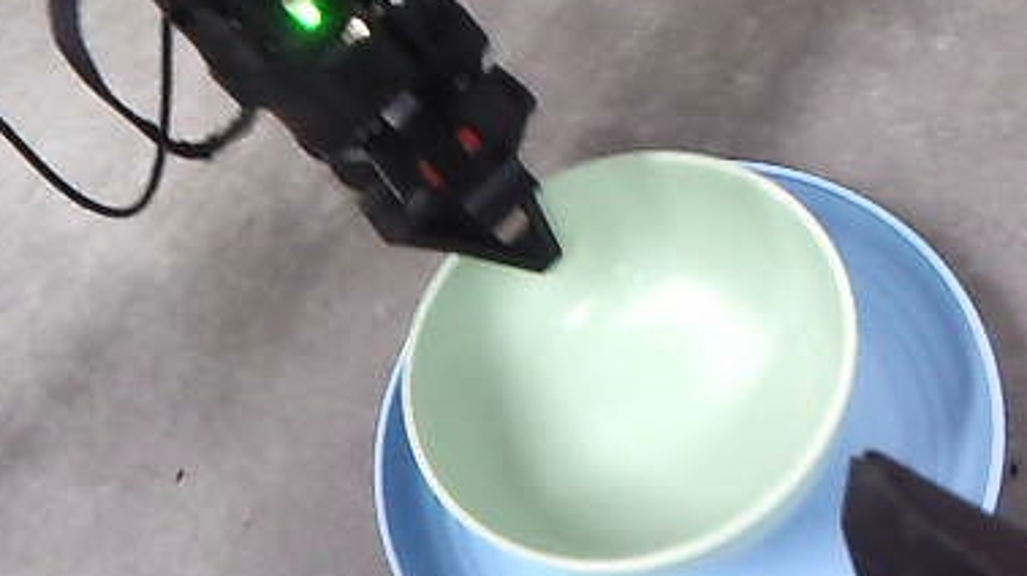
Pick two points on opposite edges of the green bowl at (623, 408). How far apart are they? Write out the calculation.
True span ≈ 12.5 cm
Edges: (630, 156), (630, 569)
Apparent span = 569 - 156 = 413 px
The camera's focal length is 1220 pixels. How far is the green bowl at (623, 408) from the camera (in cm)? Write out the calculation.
Depth = focal length * true span / apparent span = 1220 * 12.5 / 413 = 36.9 cm
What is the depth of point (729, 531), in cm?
32.8
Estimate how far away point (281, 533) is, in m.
0.451
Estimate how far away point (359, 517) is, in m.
0.441
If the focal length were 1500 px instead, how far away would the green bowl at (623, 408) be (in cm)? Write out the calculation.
Depth = focal length * true span / apparent span = 1500 * 12.5 / 413 = 45.4 cm
